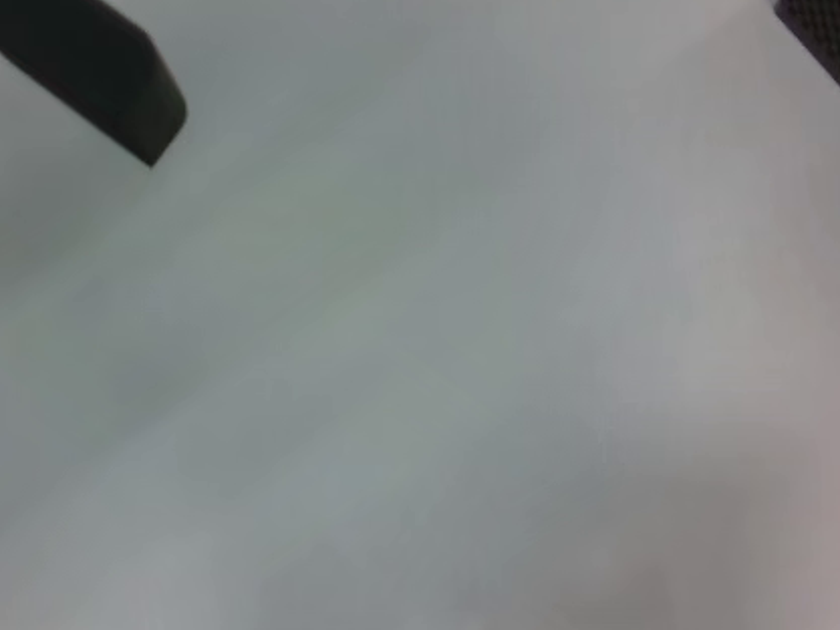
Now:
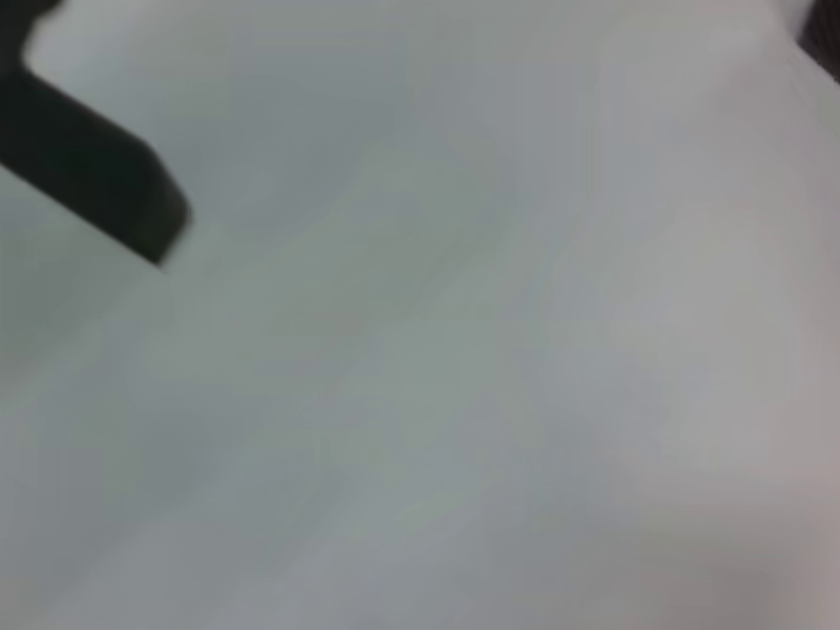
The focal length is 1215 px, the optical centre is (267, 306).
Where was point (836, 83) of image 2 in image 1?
[810, 56]
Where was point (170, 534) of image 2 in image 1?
[143, 441]
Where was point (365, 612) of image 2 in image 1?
[324, 526]
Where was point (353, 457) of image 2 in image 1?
[324, 380]
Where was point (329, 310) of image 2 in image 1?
[311, 239]
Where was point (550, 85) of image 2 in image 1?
[540, 37]
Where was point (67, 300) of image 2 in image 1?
[57, 211]
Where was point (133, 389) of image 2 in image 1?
[116, 301]
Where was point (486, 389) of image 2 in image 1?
[455, 324]
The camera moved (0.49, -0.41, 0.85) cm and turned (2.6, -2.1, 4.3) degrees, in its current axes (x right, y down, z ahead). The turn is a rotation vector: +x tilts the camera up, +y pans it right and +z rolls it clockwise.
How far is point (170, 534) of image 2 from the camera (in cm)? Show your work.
Same point in image 1: (143, 441)
Lens distortion: small
With the camera's turn undone = (143, 441) rotated by (-2.6, 2.1, -4.3) degrees = (200, 504)
Shift in x = 200 − 170 = 30 px
Pixels from centre = 200 − 267 = -67 px
Depth = (focal length × move right − pixels from centre × move ahead) ÷ shift = (1215 × 0.49 − (-67) × 0.85) ÷ 30 = (595.35 − (-56.95)) ÷ 30 = 652.3 ÷ 30 = 21.7 cm
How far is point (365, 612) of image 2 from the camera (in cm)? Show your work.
Same point in image 1: (324, 526)
Lens distortion: small
With the camera's turn undone = (324, 526) rotated by (-2.6, 2.1, -4.3) degrees = (388, 577)
Shift in y = 577 − 612 = -35 px
Pixels from centre = 577 − 306 = 271 px
Depth = (focal length × move down − pixels from centre × move ahead) ÷ shift = (1215 × (-0.41) − 271 × 0.85) ÷ (-35) = (-498.15 − 230.35) ÷ (-35) = -728.5 ÷ (-35) = 20.8 cm
